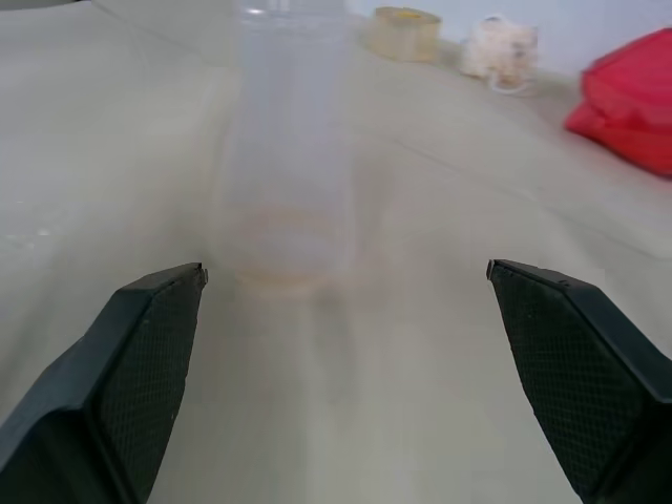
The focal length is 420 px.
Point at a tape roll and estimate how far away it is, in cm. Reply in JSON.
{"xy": [404, 30], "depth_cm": 56.9}
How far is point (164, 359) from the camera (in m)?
0.07
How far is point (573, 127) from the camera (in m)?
0.45
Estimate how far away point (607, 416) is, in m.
0.06
